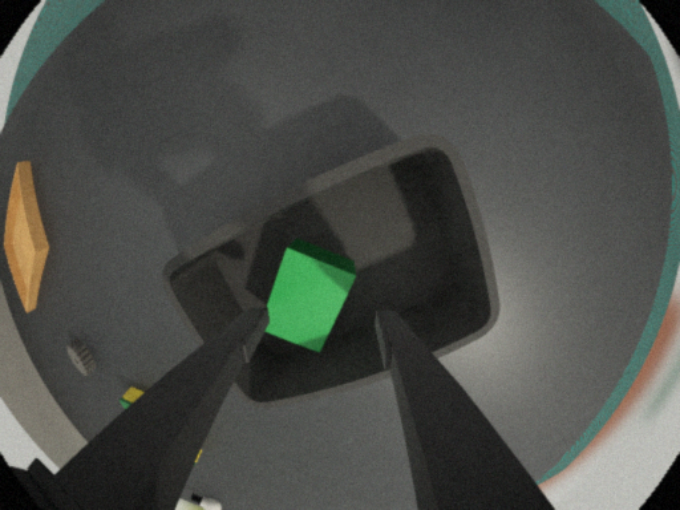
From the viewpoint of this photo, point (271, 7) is 10 centimetres away.
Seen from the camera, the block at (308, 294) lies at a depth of 12 centimetres.
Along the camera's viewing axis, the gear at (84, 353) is 18 centimetres out.
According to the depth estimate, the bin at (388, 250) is 14 centimetres from the camera.
